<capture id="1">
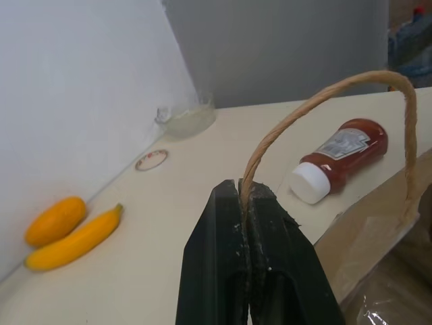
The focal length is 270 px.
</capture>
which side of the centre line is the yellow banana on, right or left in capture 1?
left
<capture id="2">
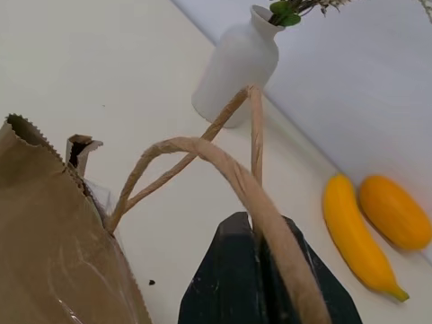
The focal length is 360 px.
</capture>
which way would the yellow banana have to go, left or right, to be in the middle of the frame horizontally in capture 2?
left
